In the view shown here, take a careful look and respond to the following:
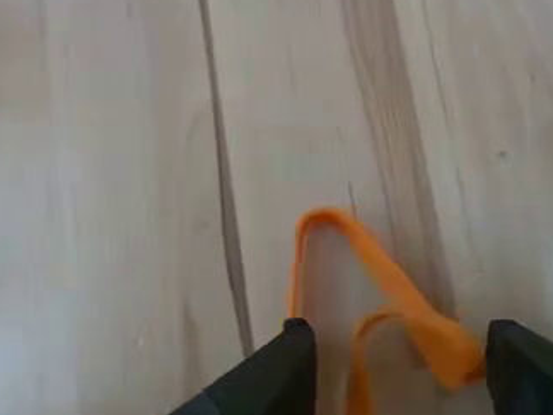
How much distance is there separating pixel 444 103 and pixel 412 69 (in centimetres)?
1.0

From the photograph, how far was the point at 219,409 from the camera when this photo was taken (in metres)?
0.069

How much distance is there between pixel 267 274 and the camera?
4.68 inches

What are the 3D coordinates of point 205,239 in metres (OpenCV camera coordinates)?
(-0.015, 0.007, 0.125)

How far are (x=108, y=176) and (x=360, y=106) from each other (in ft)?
0.200

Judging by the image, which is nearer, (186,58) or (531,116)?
(531,116)

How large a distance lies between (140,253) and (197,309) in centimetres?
1.9

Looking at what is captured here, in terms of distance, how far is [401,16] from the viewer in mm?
120

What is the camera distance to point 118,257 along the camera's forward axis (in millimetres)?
131

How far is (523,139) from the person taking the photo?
0.107 meters

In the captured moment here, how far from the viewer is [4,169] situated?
14.6cm

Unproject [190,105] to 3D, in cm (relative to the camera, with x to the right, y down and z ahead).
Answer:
(-1.9, -2.3, 13.3)

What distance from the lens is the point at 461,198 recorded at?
0.108 m

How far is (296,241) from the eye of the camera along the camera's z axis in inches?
4.55

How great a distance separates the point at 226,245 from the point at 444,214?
0.047m

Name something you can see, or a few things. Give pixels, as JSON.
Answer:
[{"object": "orange rubber band", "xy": [360, 410]}]

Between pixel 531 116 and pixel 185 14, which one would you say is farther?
pixel 185 14
